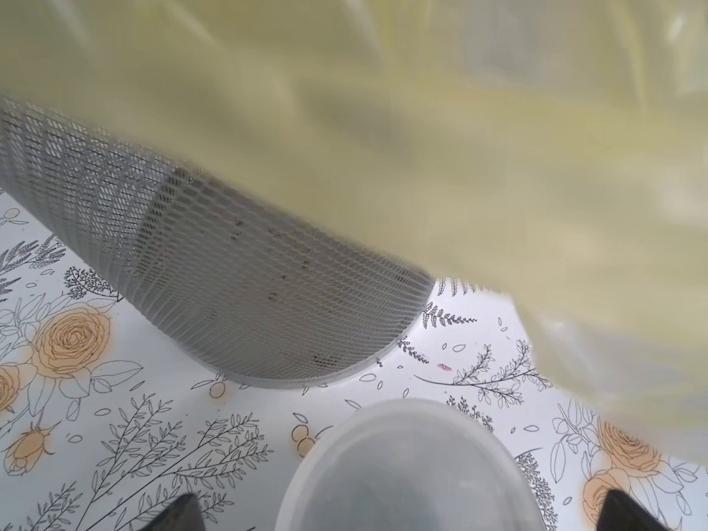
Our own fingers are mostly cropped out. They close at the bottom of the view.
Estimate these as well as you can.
I need the offset from my fingertips to the whitish lid along my own left/right, up/down and forward/back axes. In centimetres, please. Number only. Count left and down and forward as positive.
-0.3, +0.8, +0.2

